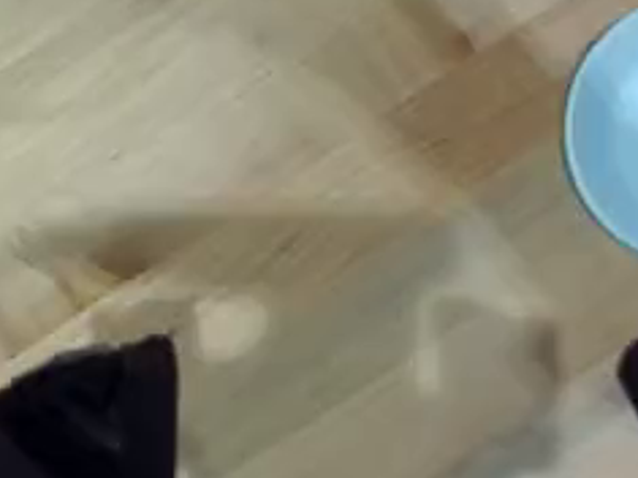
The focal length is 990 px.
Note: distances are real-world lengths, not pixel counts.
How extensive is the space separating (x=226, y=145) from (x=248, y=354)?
0.09 metres

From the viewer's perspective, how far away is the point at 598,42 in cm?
44.0

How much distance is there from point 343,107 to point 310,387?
119mm

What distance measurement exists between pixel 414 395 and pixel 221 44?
16.9 cm

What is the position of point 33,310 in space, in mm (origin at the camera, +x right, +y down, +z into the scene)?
(-121, 30, 406)

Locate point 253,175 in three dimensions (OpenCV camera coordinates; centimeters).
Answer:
(-2.8, -2.7, 42.2)

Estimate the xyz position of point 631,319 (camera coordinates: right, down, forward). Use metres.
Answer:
(0.128, 0.034, 0.435)

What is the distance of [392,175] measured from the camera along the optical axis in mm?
429

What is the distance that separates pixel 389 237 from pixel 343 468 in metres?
0.10

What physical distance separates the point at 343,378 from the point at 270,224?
0.07m

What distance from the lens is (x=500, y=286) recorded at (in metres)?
0.43

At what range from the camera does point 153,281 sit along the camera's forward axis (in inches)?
16.25

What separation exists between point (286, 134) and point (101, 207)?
8.4 cm

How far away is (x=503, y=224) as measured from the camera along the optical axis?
17.02 inches

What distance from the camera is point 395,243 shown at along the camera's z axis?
1.398 feet

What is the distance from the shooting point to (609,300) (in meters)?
0.43

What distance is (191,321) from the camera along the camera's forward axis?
0.41 meters

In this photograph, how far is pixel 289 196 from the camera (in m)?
0.42
